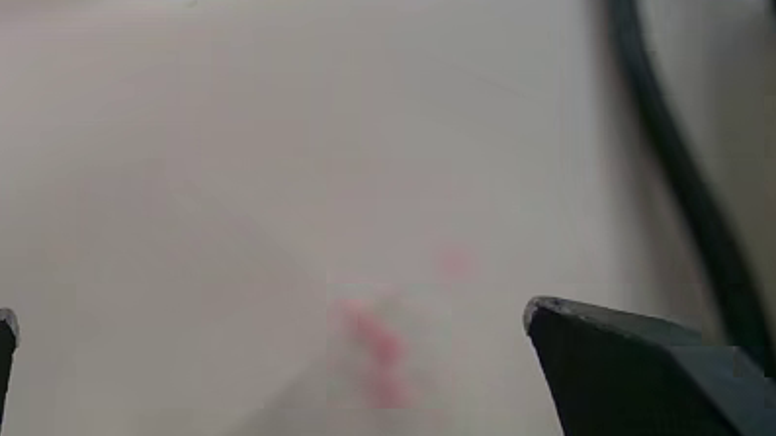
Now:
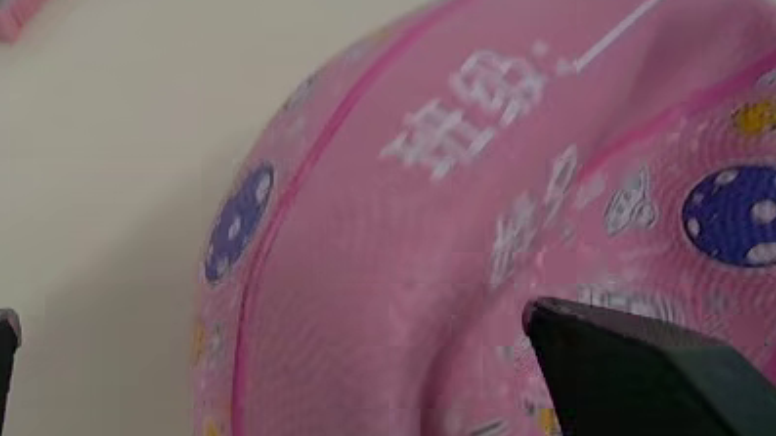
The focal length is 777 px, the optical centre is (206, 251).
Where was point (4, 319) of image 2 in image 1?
on the gripper
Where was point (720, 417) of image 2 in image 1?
on the gripper
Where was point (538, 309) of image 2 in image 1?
on the gripper
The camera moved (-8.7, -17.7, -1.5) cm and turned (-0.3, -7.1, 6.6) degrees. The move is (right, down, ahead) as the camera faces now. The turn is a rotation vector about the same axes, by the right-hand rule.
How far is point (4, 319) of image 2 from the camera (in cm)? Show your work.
Match in image 1: it moves with the camera, so can't triangulate
Depth ≈ 10.2 cm
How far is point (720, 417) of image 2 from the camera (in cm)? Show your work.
Match in image 1: it moves with the camera, so can't triangulate
Depth ≈ 6.8 cm
